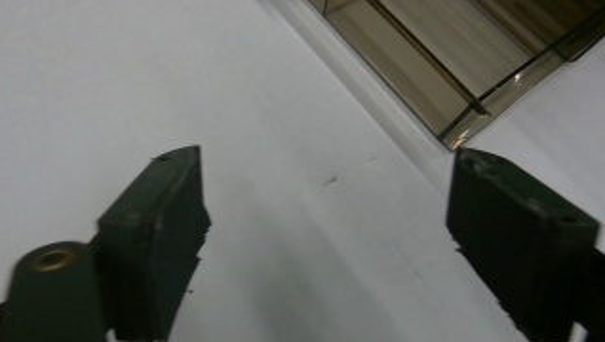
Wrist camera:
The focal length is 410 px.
> how about the spot at pixel <250, 230>, is it farther than 0.057 metres from the camera
Return JSON.
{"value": true}
> What's the depth to the spot at pixel <181, 247>? Use m. Return JSON.
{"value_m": 0.081}
> Quick one: depth of the spot at pixel <107, 97>? Use m. Return JSON.
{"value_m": 0.152}
> Which sits in front relative to the camera, the spot at pixel <59, 54> or the spot at pixel <413, 327>? Return JSON.
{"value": "spot at pixel <413, 327>"}
> Tell me how far into the scene the spot at pixel <383, 189> sits, measured from the camera. Use m. Return JSON.
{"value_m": 0.151}
> What's the depth of the spot at pixel <486, 308> in this frame? Use m. Return JSON.
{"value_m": 0.140}
> Please estimate how far the spot at pixel <250, 230> lies from the spot at pixel <413, 327>. Use m. Return JSON.
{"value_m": 0.061}
